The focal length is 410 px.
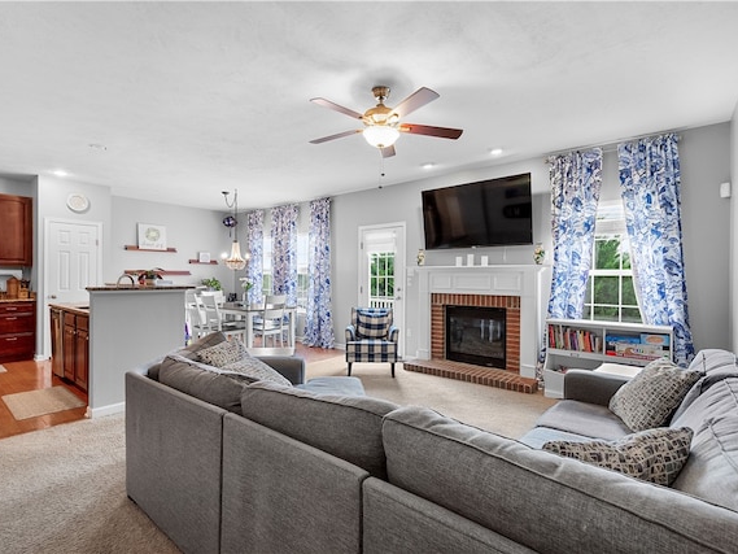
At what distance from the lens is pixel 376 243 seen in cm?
641

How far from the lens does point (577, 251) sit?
444 centimetres

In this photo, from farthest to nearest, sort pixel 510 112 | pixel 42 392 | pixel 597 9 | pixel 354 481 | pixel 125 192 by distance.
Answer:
pixel 125 192 → pixel 42 392 → pixel 510 112 → pixel 597 9 → pixel 354 481

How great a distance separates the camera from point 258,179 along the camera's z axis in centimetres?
582

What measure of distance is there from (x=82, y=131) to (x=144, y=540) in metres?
3.72

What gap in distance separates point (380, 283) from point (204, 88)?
4.01 meters

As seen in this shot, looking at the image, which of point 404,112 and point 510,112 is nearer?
point 404,112

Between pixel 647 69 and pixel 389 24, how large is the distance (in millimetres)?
1842

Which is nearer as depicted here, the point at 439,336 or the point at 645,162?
the point at 645,162

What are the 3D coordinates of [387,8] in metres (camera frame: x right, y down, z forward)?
(0.09, -1.39, 2.11)

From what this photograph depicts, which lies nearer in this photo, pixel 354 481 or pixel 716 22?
pixel 354 481

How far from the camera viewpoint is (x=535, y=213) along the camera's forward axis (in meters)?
4.84

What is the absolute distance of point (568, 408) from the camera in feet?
8.45

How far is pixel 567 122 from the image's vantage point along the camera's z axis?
12.3ft

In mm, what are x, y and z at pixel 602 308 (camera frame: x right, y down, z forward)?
(2546, 340, 4528)

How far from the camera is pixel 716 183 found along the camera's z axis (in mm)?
3805

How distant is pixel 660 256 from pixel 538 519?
157 inches

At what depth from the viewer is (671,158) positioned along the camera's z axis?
3925mm

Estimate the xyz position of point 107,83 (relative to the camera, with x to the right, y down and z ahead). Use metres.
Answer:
(-1.91, -1.40, 2.88)

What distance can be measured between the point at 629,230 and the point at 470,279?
175 cm

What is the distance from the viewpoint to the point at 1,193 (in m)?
5.51

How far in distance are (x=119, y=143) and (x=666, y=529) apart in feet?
16.5

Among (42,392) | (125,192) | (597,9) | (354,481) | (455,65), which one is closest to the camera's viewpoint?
(354,481)
